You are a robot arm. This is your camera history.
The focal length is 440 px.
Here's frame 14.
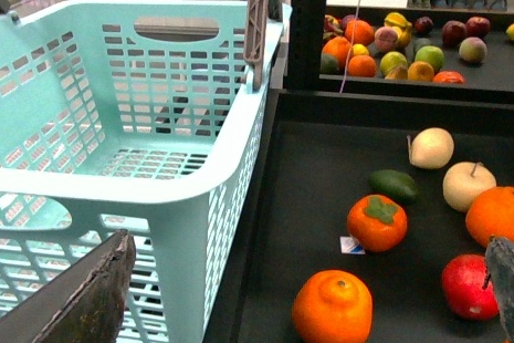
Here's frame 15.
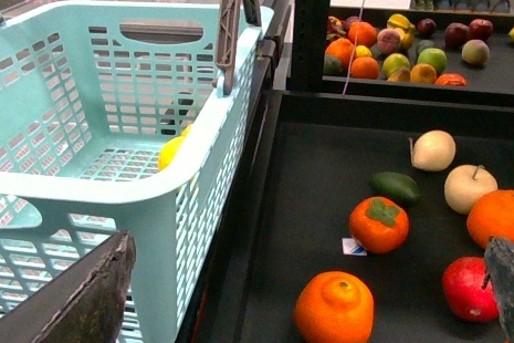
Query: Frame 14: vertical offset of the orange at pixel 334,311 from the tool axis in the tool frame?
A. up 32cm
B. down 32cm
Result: B.
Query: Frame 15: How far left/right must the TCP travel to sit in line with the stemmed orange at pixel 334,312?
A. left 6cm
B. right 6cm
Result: B.
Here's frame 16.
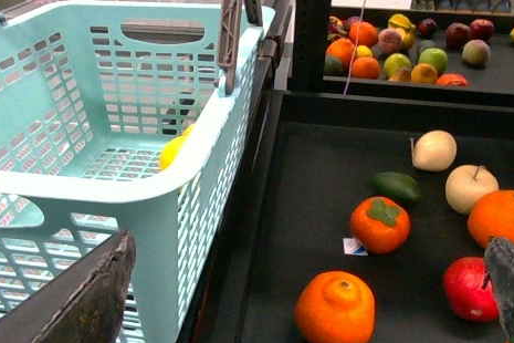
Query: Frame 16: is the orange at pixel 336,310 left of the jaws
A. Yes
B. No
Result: B.
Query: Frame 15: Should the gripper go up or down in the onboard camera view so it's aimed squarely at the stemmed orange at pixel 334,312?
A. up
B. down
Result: B.
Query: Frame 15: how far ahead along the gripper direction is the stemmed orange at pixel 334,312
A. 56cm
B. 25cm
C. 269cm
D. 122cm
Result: B.
